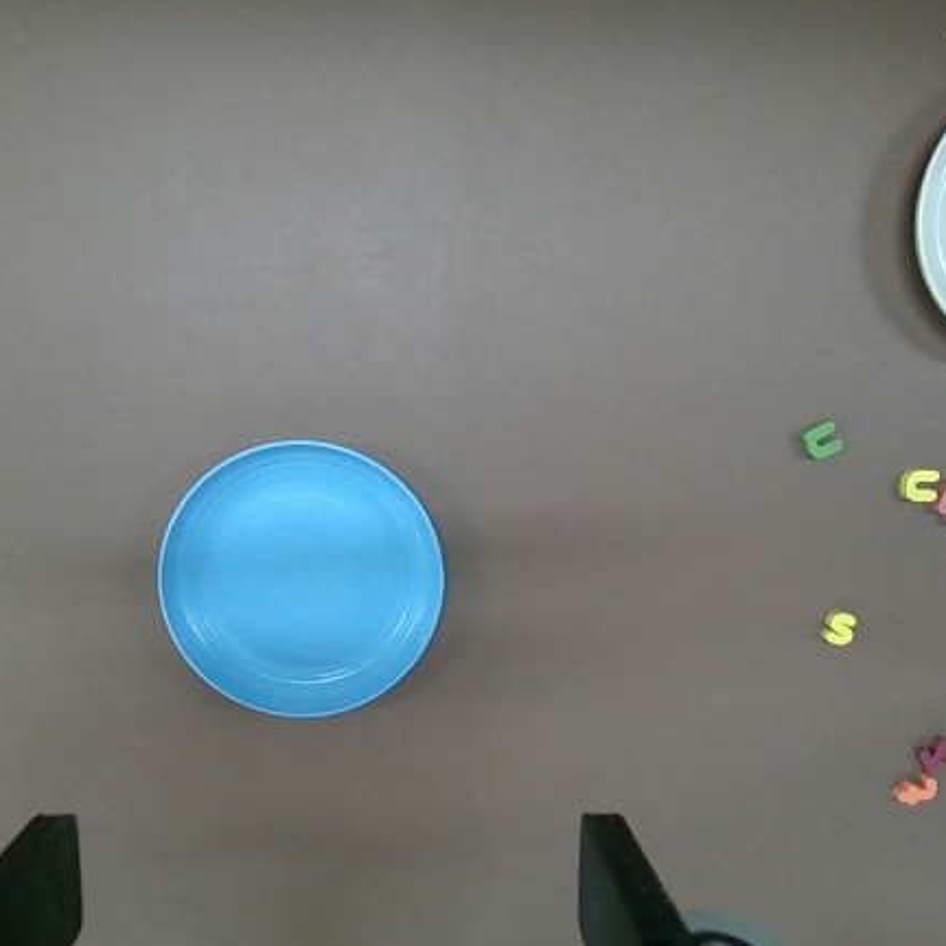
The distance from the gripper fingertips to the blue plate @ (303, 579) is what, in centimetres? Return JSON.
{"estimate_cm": 44.7}
